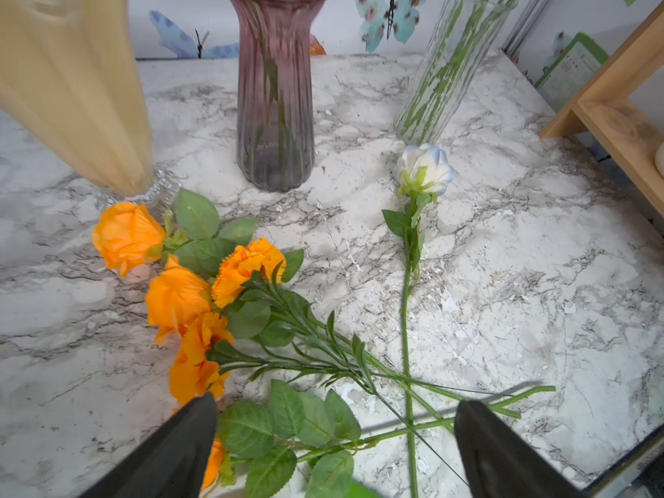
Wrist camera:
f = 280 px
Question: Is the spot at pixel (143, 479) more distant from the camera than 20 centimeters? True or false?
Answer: false

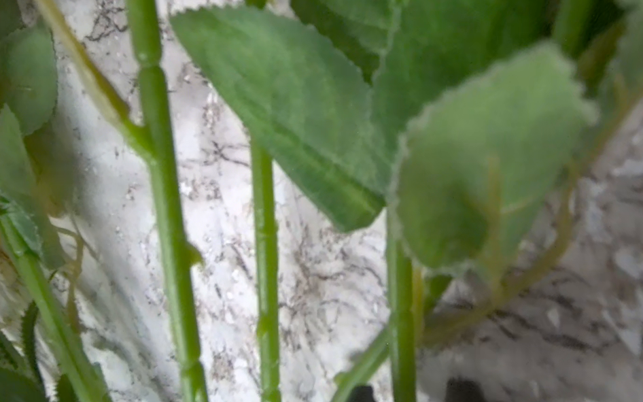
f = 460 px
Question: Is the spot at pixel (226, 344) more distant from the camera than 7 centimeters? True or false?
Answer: true

